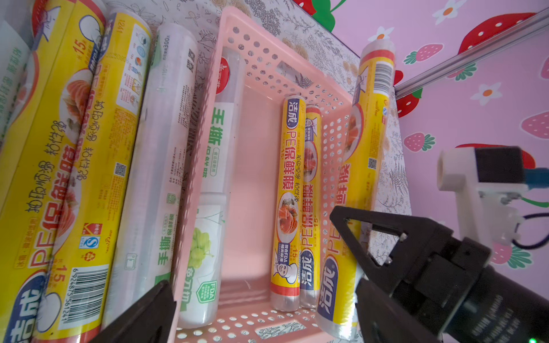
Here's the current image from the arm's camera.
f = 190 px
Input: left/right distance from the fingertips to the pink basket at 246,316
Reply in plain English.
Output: To line the gripper up with the pink basket at 246,316, it needs to move 2.5 cm to the left.
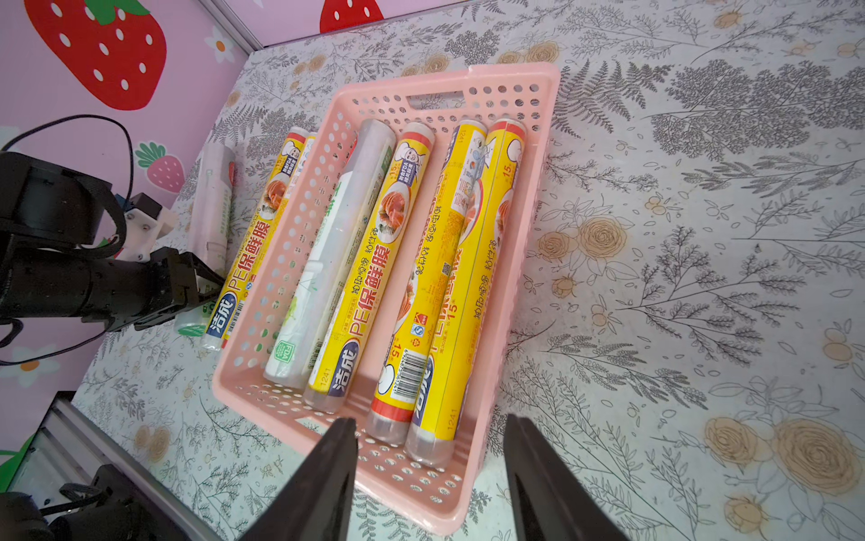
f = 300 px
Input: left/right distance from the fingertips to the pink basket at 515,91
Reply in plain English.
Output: To line the gripper up with the pink basket at 515,91, it needs to move 7.9 cm to the right.
